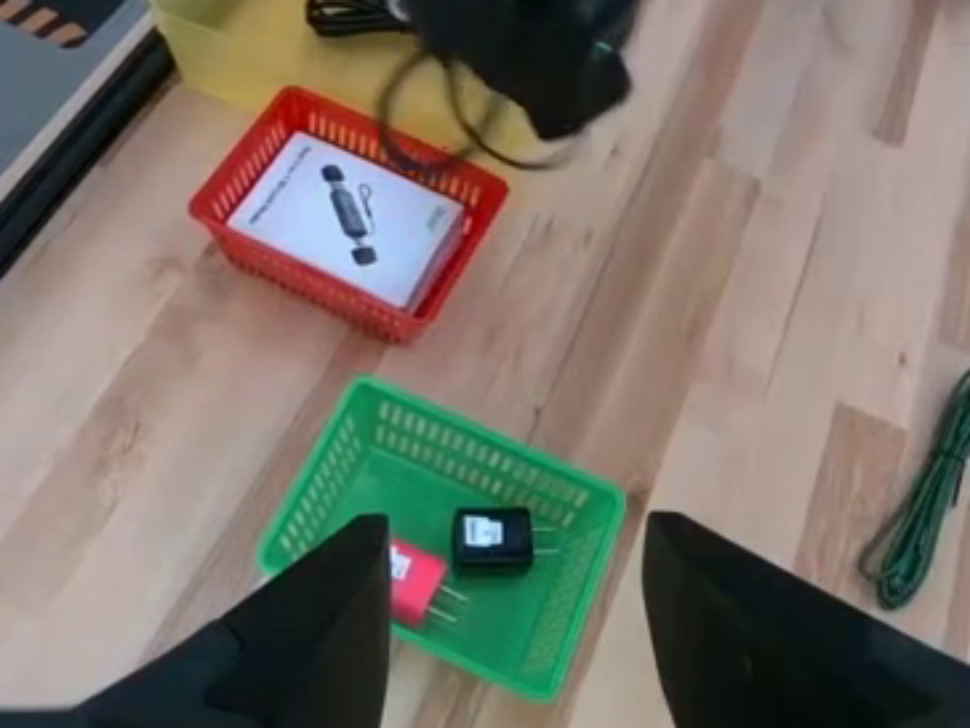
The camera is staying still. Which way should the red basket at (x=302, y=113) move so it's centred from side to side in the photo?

Right.

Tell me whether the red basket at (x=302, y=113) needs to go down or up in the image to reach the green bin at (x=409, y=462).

Down.

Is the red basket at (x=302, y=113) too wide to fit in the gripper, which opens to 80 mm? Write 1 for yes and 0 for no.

1

